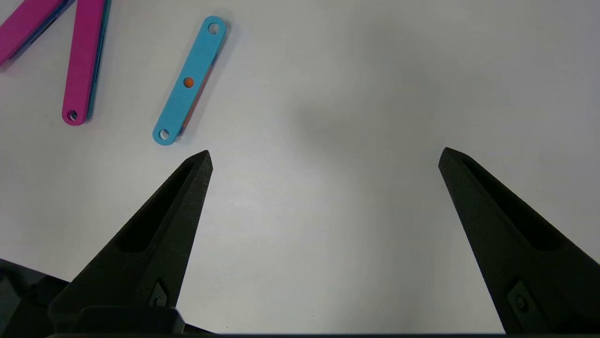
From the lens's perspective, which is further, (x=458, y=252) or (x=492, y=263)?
(x=458, y=252)

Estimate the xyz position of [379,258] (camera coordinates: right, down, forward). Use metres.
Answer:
(0.074, 0.081, 0.291)

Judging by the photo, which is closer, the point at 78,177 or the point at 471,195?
the point at 471,195

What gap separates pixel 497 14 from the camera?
0.866ft

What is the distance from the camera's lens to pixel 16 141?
0.930 feet

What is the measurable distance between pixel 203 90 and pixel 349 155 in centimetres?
14.5

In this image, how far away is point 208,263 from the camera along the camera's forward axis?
0.295 meters

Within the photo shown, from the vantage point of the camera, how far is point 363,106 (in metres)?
0.275

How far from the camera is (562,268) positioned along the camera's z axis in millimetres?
71

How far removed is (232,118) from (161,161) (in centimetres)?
7.8

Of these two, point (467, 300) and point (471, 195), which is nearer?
point (471, 195)

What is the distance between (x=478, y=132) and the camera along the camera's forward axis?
27.6 centimetres

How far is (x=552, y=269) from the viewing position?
0.071 m

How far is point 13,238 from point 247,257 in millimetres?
229

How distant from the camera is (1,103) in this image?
27.9 cm

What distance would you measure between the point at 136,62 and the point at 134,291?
0.266 m

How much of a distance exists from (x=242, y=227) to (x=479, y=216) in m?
0.227

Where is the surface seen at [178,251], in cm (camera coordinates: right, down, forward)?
(-3.8, 2.4, 9.3)

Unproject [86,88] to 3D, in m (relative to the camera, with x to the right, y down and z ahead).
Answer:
(-0.190, -0.074, 0.265)

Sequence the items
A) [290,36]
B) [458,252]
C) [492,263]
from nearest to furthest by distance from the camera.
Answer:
1. [492,263]
2. [290,36]
3. [458,252]

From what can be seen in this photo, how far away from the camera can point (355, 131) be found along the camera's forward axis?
27.7cm

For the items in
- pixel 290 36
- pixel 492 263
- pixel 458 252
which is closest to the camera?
pixel 492 263

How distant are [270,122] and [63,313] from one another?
8.97 inches
